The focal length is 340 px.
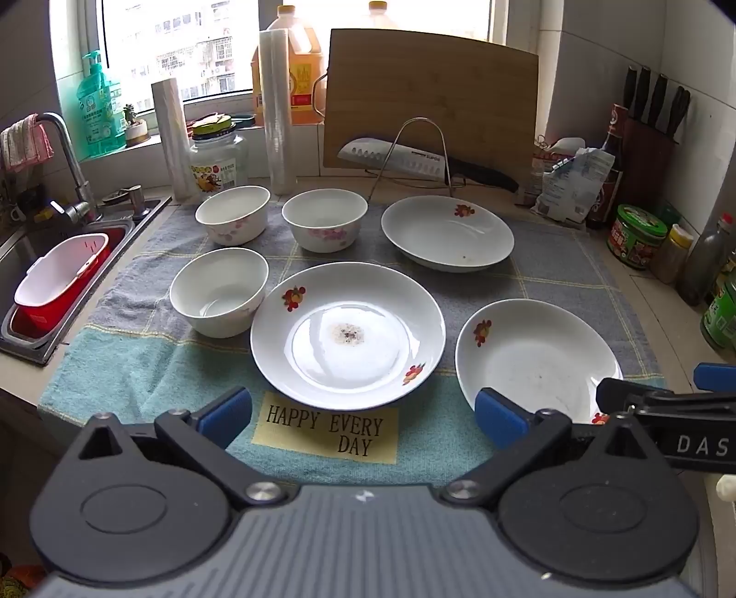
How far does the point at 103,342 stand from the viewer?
322 mm

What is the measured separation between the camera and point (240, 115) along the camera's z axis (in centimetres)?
60.9

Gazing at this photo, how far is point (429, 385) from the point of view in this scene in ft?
0.99

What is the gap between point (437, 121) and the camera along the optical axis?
0.48 m

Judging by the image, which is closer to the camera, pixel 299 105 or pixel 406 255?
pixel 406 255

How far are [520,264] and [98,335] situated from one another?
0.56 m

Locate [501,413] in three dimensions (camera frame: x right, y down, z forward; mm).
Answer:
(48, 37, 112)

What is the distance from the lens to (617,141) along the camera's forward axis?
1.380 feet

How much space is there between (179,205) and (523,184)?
0.62 m

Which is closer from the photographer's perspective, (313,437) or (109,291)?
(313,437)

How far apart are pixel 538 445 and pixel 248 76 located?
0.82m

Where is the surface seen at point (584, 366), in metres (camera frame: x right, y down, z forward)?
(0.226, 0.060, 0.300)

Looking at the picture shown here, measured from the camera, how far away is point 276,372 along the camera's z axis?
0.28 meters

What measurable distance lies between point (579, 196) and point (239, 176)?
599 millimetres

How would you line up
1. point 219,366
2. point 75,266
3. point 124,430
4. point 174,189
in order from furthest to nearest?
point 174,189, point 75,266, point 219,366, point 124,430

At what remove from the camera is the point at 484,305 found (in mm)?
378

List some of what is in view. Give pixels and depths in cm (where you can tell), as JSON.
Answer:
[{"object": "bowls", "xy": [219, 291], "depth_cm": 36.4}, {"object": "wire rack", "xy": [393, 144]}, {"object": "cutting board", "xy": [430, 101], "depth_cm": 46.7}, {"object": "sink", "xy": [28, 249]}]

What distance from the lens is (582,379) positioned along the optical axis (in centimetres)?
29.4
